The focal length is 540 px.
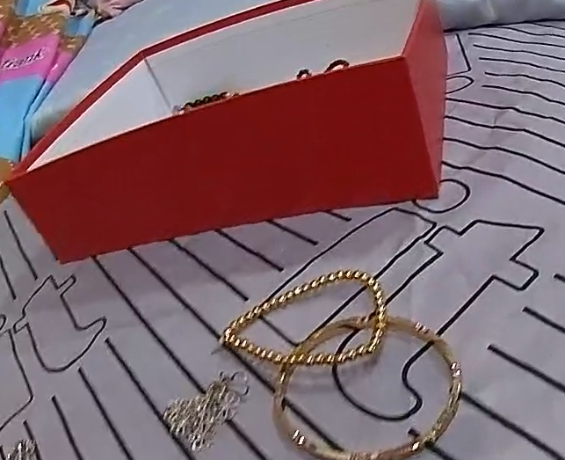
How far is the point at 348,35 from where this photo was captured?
0.372 m

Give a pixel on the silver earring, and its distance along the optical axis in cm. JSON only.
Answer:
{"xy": [206, 414], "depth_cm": 18.5}

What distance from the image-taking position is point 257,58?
402mm

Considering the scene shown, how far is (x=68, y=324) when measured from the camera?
0.265 meters

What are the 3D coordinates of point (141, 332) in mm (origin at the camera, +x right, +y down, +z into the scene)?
(-63, 43, 234)

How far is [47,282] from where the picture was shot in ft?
1.029

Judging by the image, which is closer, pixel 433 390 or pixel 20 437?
pixel 433 390

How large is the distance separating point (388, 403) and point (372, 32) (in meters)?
0.285

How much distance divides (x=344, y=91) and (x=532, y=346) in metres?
0.118

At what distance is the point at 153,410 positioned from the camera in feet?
0.645

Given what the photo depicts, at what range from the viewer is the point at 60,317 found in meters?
0.275

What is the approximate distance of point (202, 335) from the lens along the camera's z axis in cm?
21.7

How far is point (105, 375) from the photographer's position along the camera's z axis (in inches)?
8.79

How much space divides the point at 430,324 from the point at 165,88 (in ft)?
1.099

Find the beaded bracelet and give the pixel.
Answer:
(310,317)

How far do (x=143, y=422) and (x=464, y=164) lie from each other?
0.177 metres

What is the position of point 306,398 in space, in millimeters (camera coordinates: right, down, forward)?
(7, 55, 174)

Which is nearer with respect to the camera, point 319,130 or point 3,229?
point 319,130

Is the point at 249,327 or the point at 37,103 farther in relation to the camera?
the point at 37,103

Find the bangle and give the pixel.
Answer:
[371,397]
